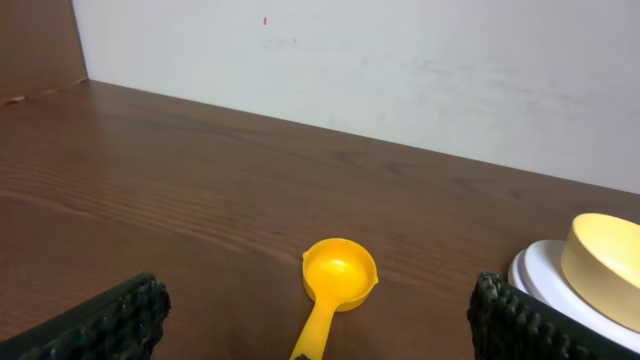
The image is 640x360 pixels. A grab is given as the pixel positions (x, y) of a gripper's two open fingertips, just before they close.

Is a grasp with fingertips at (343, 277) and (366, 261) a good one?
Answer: Yes

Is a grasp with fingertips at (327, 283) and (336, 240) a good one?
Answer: Yes

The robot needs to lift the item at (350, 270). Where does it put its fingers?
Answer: [[288, 269], [384, 278]]

